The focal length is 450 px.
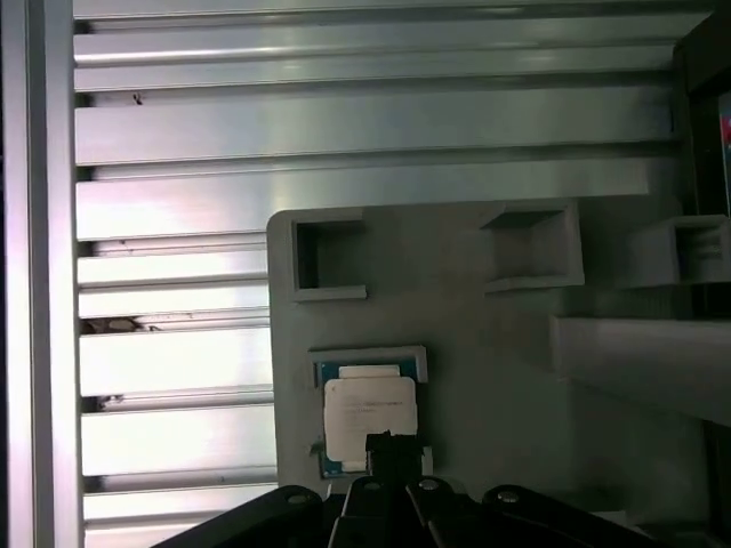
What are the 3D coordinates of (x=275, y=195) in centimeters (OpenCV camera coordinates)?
(-4.7, -4.4, 23.5)

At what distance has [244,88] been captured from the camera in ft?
0.782

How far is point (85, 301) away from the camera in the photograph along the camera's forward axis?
0.231 meters

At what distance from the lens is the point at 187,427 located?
22.8 cm

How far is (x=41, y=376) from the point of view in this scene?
0.227 m

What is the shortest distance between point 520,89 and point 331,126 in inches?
4.10

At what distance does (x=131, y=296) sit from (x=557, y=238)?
211 millimetres

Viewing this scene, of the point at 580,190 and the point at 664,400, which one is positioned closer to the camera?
the point at 664,400

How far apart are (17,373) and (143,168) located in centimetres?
12.2

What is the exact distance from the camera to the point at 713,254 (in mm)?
200

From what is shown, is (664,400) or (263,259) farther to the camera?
(263,259)

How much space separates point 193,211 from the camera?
0.767ft

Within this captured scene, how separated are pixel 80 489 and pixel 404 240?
206mm

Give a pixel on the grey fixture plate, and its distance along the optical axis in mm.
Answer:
(491, 378), 227 mm

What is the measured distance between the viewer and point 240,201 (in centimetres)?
23.4

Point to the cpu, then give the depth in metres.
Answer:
[368, 414], 0.210 metres

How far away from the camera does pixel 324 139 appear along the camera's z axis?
23.8 centimetres

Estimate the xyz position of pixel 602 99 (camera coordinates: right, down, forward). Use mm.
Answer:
(128, -97, 242)
